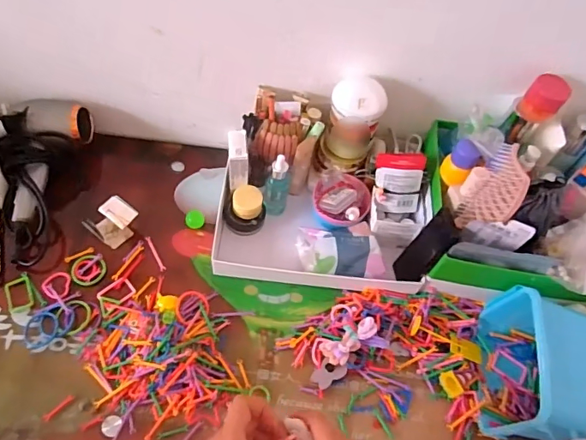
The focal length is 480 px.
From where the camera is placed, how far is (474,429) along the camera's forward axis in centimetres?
61.3

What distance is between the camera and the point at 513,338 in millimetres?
676

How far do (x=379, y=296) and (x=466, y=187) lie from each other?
0.187m

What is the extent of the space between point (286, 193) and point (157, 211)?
202 mm

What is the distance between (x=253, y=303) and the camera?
26.64 inches

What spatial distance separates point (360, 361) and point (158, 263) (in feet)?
1.026

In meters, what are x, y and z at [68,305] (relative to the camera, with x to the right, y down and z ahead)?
(-0.304, 0.116, 0.624)

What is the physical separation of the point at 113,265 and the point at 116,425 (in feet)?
0.713

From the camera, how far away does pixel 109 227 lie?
2.314 ft

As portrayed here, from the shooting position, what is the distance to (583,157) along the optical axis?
2.283 feet

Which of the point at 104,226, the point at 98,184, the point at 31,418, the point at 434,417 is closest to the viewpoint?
the point at 31,418

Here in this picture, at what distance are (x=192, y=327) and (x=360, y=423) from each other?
9.80 inches

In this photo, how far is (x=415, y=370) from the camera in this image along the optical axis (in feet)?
2.128

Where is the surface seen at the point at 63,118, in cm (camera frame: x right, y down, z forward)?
(-34.1, -14.9, 69.2)

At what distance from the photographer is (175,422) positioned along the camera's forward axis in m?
0.574

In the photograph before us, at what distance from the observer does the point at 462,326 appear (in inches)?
26.66

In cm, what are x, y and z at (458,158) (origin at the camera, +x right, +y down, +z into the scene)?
(21.8, -8.1, 64.9)

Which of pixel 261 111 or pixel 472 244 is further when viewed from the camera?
pixel 261 111

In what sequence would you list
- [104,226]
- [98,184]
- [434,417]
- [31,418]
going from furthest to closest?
[98,184] > [104,226] > [434,417] > [31,418]

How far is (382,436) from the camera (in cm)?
59.6

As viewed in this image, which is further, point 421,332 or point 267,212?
point 267,212

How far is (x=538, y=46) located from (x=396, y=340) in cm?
41.4

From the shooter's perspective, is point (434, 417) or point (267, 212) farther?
point (267, 212)
